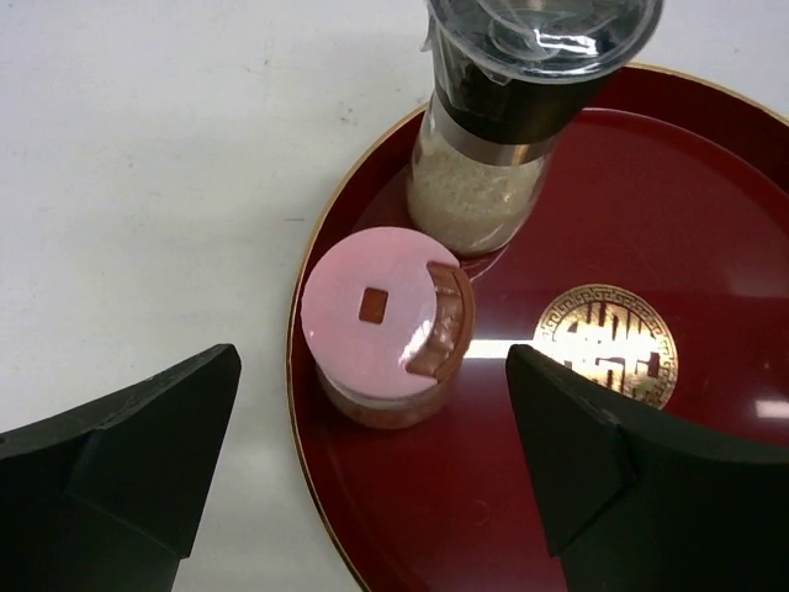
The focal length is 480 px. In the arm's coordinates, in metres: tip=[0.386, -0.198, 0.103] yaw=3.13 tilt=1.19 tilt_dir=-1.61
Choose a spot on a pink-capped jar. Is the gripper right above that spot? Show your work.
Pink-capped jar: at (375, 315)
Going straight down, the gripper lands at: (370, 356)
Gap right in the picture ~ 0.001 m
Gap up in the picture ~ 0.006 m
Picture right, in the arm's axes = (cos(yaw), sin(yaw)) = (cos(3.13), sin(3.13)) = (-1.000, 0.012)
Picture up, in the arm's axes = (-sin(yaw), cos(yaw)) = (-0.012, -1.000)
Move = gap right * picture right + gap up * picture up = 0.001 * (-1.000, 0.012) + 0.006 * (-0.012, -1.000) = (-0.001, -0.006) m
Goal = tip + move = (0.386, -0.198) + (-0.001, -0.006) = (0.385, -0.204) m
Distance to move = sqrt((-0.001)**2 + (-0.006)**2) = 0.006 m
Lined up (within 0.02 m)? 0.006 < 0.02, so yes
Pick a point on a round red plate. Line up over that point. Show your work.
Round red plate: at (692, 223)
Going straight down, the gripper lands at: (370, 356)
Gap right in the picture ~ 0.172 m
Gap up in the picture ~ 0.087 m
Picture right, in the arm's axes = (cos(yaw), sin(yaw)) = (cos(3.13), sin(3.13)) = (-1.000, 0.012)
Picture up, in the arm's axes = (-sin(yaw), cos(yaw)) = (-0.012, -1.000)
Move = gap right * picture right + gap up * picture up = 0.172 * (-1.000, 0.012) + 0.087 * (-0.012, -1.000) = (-0.173, -0.085) m
Goal = tip + move = (0.386, -0.198) + (-0.173, -0.085) = (0.213, -0.283) m
Distance to move = sqrt((-0.173)**2 + (-0.085)**2) = 0.193 m
Lined up before moving (within 0.02 m)? 0.193 >= 0.02, so no
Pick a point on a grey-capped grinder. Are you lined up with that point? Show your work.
Grey-capped grinder: at (481, 185)
Going straight down, the gripper lands at: (370, 356)
Gap right in the picture ~ 0.042 m
Gap up in the picture ~ 0.069 m
Picture right, in the arm's axes = (cos(yaw), sin(yaw)) = (cos(3.13), sin(3.13)) = (-1.000, 0.012)
Picture up, in the arm's axes = (-sin(yaw), cos(yaw)) = (-0.012, -1.000)
Move = gap right * picture right + gap up * picture up = 0.042 * (-1.000, 0.012) + 0.069 * (-0.012, -1.000) = (-0.043, -0.068) m
Goal = tip + move = (0.386, -0.198) + (-0.043, -0.068) = (0.343, -0.266) m
Distance to move = sqrt((-0.043)**2 + (-0.068)**2) = 0.080 m
Lined up (within 0.02 m)? 0.080 >= 0.02, so no
